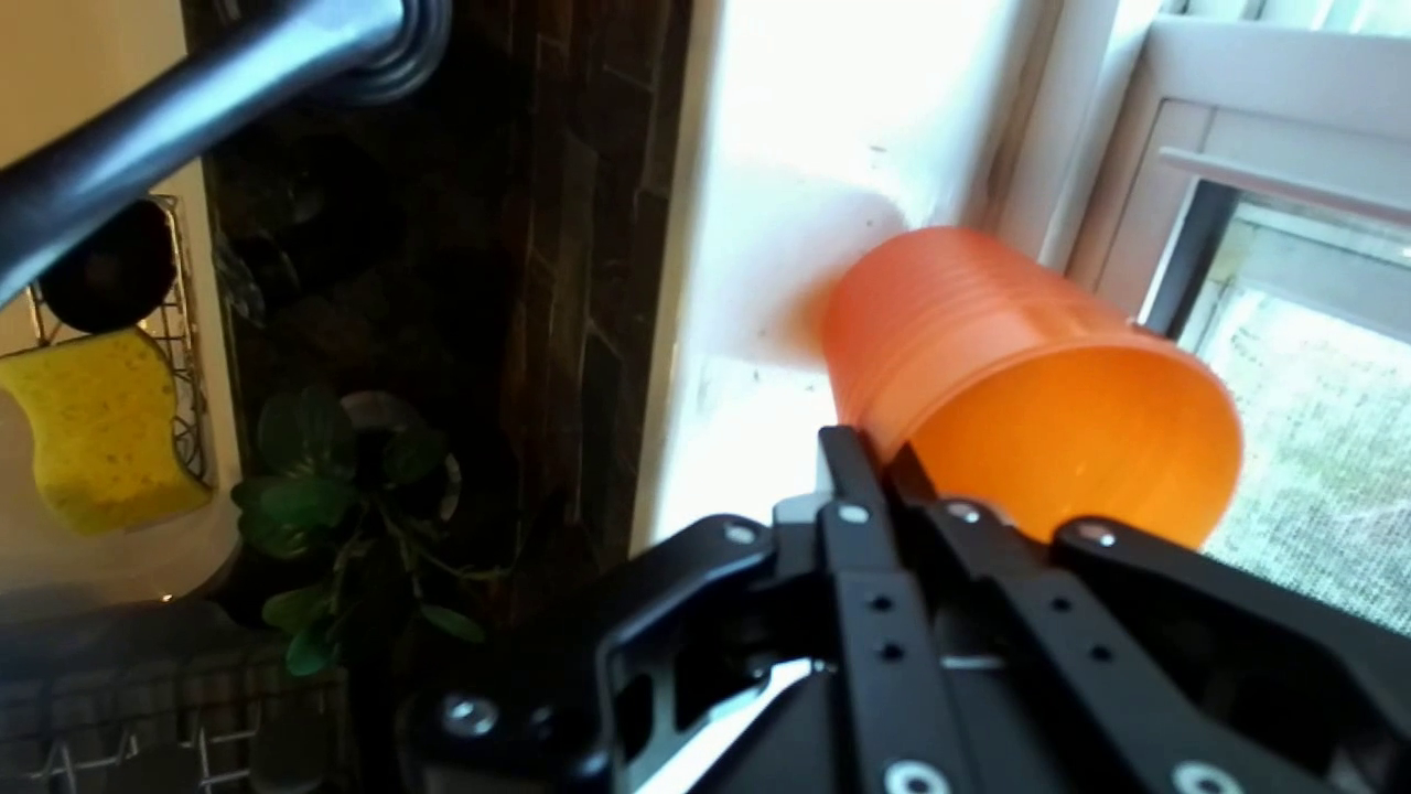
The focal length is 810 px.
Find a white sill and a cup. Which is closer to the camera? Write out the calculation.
White sill: at (761, 409), depth: about 23.1 cm
Cup: at (937, 291), depth: about 17.6 cm
Depths: 17.6 < 23.1
Closer to the camera: cup
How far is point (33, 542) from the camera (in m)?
0.488
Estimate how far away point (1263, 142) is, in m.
0.180
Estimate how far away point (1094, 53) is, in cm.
20.1
